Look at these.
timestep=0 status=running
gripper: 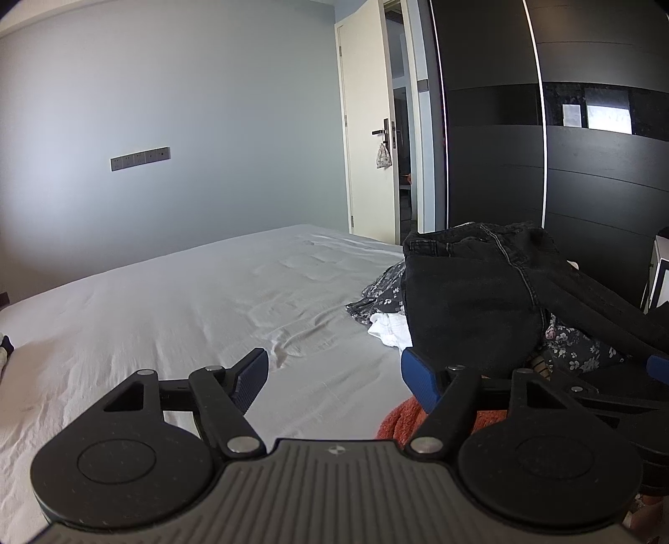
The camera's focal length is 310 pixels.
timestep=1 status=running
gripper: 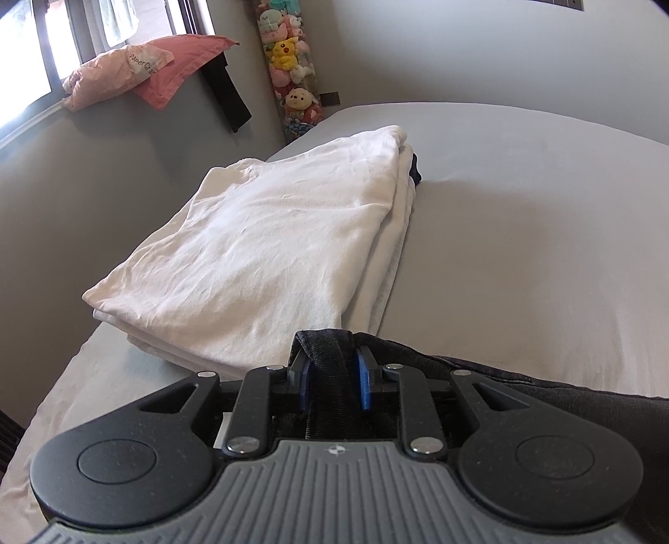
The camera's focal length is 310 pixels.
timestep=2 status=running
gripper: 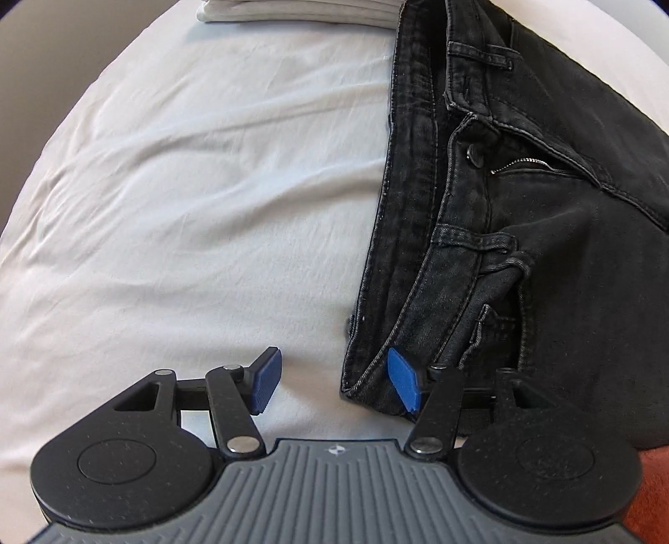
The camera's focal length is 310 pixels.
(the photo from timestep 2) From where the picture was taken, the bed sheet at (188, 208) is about 0.5 ft away.
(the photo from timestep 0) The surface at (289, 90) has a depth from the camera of 6.8 ft.
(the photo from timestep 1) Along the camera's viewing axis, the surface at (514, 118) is 2.2 ft out.
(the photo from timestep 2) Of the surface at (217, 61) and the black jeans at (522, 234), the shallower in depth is the black jeans at (522, 234).
